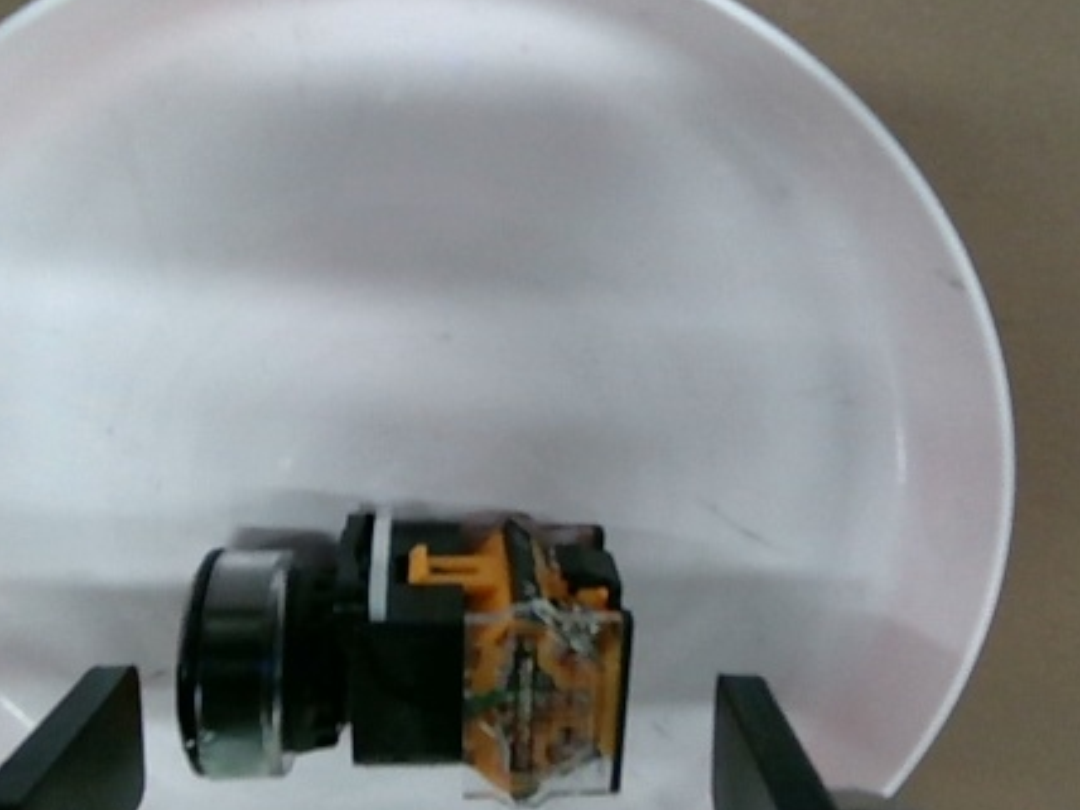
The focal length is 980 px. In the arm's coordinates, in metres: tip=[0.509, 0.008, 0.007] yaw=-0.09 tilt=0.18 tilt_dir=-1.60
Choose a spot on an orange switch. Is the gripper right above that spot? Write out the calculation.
Orange switch: pixel (447, 649)
Where the gripper would land: (436, 697)
Error right in the picture ~ 0.003 m
Error up in the picture ~ 0.020 m
Picture right, in the arm's axes = (cos(yaw), sin(yaw)) = (cos(-0.09), sin(-0.09)) = (0.996, -0.090)
Picture up, in the arm's axes = (-sin(yaw), cos(yaw)) = (0.090, 0.996)
Move = error right * picture right + error up * picture up = 0.003 * (0.996, -0.090) + 0.020 * (0.090, 0.996) = (0.005, 0.020) m
Goal = tip + move = (0.509, 0.008) + (0.005, 0.020) = (0.514, 0.028) m
Distance to move = sqrt(0.005**2 + 0.020**2) = 0.021 m
Lined up (within 0.02 m)? 0.021 >= 0.02, so no
